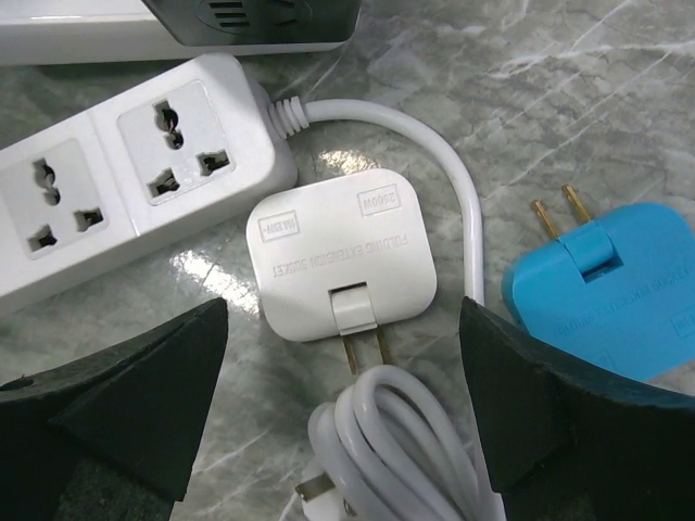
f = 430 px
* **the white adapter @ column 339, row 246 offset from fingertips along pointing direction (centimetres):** 2.4
